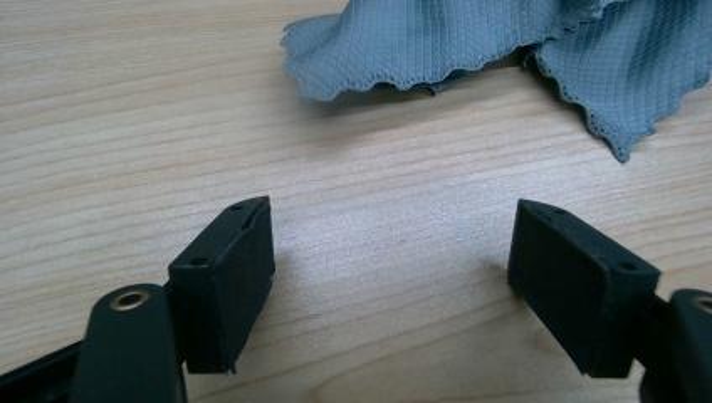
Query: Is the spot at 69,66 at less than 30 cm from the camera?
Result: yes
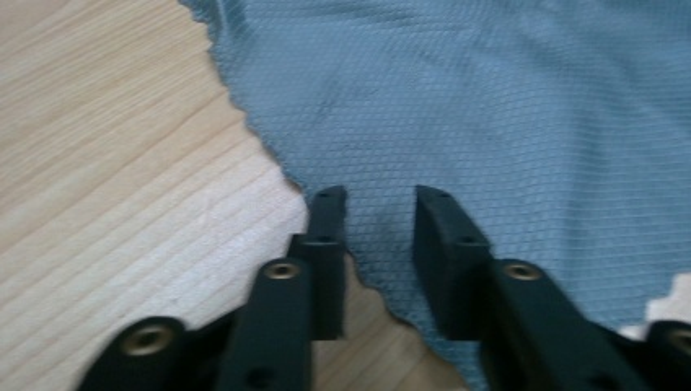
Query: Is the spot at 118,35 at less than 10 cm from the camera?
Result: no
